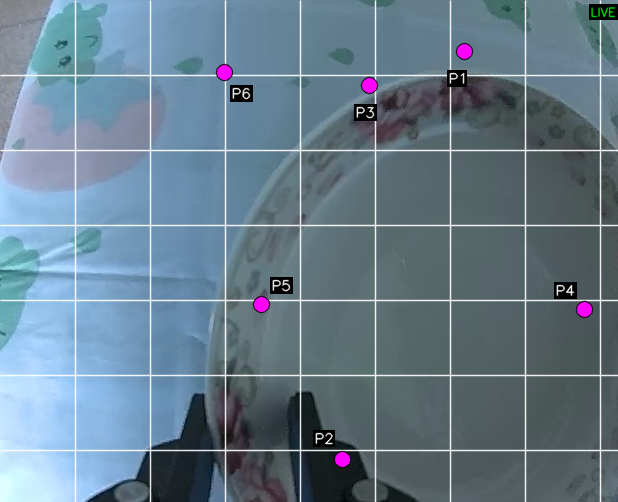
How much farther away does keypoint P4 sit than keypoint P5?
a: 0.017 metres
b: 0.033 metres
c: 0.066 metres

b

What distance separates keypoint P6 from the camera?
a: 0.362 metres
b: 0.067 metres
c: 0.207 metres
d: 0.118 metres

c

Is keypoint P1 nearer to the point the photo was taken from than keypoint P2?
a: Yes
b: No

b

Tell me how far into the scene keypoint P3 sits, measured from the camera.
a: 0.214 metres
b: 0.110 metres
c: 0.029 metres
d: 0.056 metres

a

